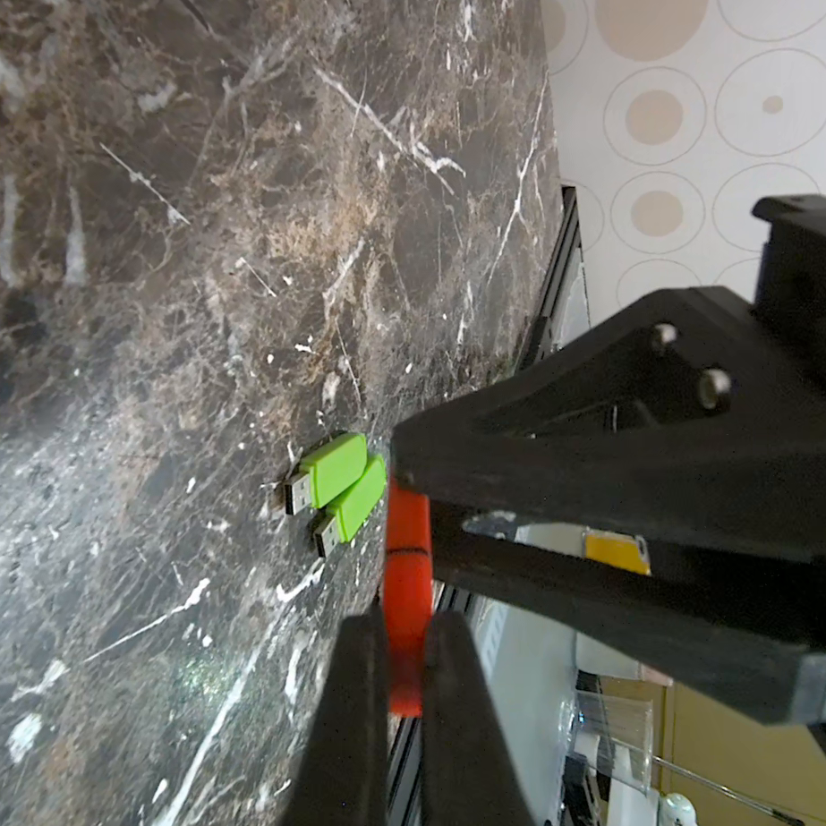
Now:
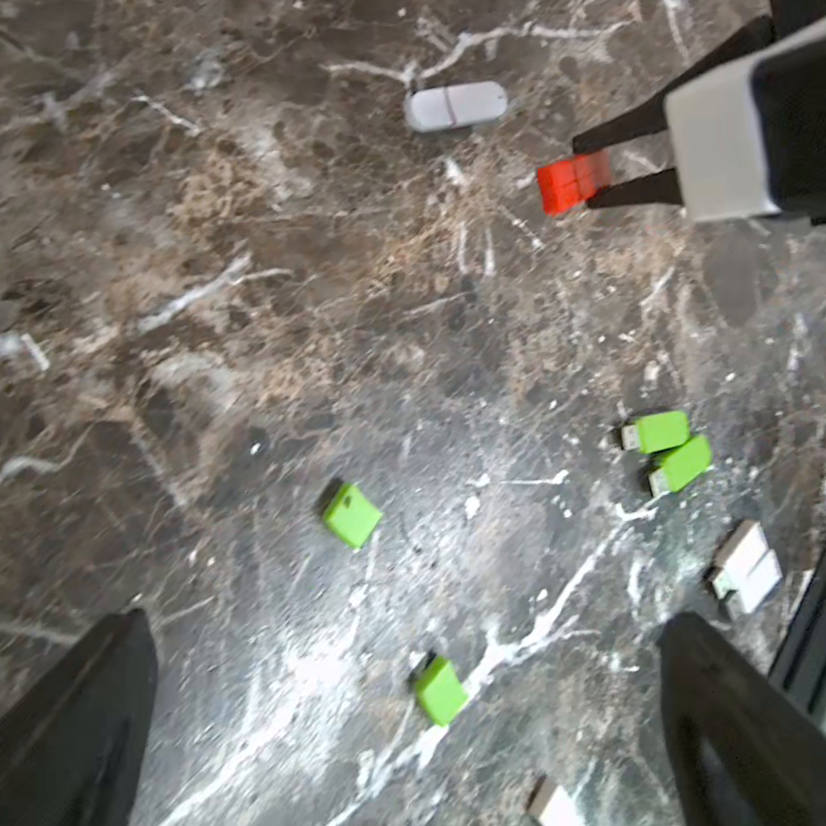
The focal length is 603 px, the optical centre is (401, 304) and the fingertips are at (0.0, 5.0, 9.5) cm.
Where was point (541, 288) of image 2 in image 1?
[180, 294]
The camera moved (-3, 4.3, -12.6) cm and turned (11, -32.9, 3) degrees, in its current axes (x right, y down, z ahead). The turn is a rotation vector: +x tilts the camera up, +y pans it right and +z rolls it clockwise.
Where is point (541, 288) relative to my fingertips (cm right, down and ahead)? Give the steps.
Match in image 1: (180, 294)
Lens distortion: small
Without the rotation = (180, 294) rotated by (-11, 32.9, -3) degrees = (541, 414)
Parallax in y = 414 - 288 = 126 px
Pixels from centre = 414 - 304 = 110 px
Depth = (focal length × move down - pixels from centre × move ahead) / parallax = (603 × 4.3 - 110 × (-12.6)) / 126 = (2592.9 - (-1386)) / 126 = 3978.9 / 126 = 31.6 cm
Right of the camera = (x - centre x) × depth / focal length = (541 - 401) × 31.6 / 603 = 7.3 cm
Down from the camera = (y - centre y) × depth / focal length = (288 - 304) × 31.6 / 603 = -0.8 cm
Offset = (right, down, depth) - fingertips = (7.3, -0.8, 31.6) - (0.0, 5.0, 9.5) = (7.3, -5.8, 22.1) cm
Between the fingers? no
